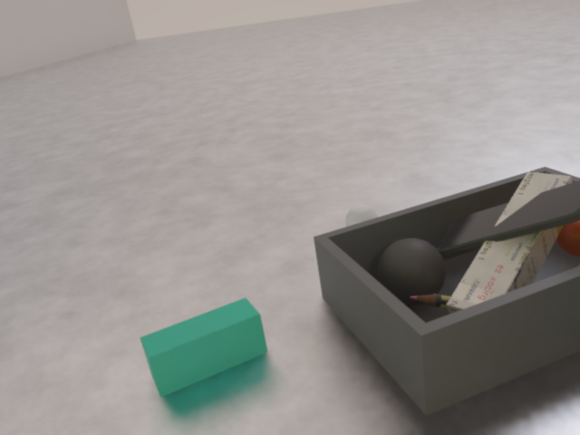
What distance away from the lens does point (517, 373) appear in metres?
0.447

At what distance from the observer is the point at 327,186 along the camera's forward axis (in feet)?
2.995

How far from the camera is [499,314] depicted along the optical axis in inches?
16.42

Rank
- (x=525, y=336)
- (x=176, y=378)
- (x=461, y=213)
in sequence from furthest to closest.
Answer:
(x=461, y=213)
(x=176, y=378)
(x=525, y=336)

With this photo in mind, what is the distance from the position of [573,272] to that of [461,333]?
0.112m

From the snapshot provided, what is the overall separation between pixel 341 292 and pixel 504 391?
0.555 feet

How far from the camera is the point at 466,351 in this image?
417mm

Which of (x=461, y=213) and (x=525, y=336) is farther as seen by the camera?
(x=461, y=213)

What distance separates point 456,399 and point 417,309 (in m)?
0.129

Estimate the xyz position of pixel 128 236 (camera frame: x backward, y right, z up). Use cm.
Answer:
(-84.1, -24.7, -3.0)

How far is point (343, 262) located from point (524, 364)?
17.3cm

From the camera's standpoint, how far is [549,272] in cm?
57.6

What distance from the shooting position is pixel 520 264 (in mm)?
479

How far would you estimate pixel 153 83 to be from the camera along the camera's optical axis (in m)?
2.343

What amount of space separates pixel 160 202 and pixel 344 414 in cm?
61.6

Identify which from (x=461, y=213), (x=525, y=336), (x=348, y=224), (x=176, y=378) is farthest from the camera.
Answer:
(x=348, y=224)

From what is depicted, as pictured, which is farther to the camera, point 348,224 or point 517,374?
point 348,224

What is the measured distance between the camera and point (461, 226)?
570 mm

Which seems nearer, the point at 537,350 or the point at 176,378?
the point at 537,350

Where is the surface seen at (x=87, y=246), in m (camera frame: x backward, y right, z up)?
(-0.832, -0.306, -0.043)

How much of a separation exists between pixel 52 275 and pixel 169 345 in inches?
13.78

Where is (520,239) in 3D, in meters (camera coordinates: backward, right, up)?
(-0.499, 0.209, -0.020)

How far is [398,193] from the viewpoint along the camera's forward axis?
0.839 m
